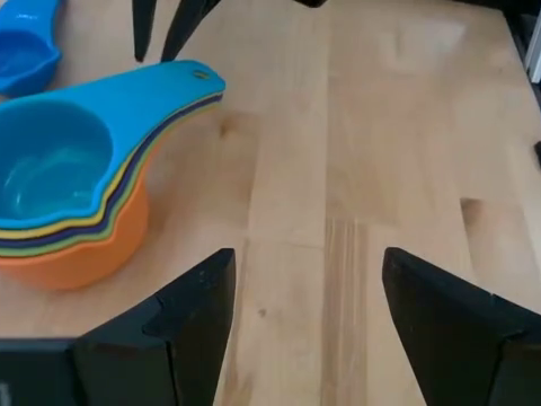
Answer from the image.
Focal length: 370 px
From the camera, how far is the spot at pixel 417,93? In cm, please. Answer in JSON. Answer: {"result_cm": 30.0}
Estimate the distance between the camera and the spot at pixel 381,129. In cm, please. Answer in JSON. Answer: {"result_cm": 27.4}
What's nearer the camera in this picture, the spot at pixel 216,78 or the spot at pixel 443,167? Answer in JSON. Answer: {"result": "spot at pixel 216,78"}
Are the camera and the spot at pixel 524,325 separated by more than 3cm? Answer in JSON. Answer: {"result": true}
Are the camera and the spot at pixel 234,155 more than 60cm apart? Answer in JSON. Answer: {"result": false}
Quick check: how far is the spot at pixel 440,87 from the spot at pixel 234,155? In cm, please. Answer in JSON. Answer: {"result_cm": 19.1}
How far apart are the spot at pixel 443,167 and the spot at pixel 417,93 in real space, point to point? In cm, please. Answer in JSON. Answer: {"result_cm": 7.5}
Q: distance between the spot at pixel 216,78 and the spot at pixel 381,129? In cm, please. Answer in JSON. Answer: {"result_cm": 13.4}
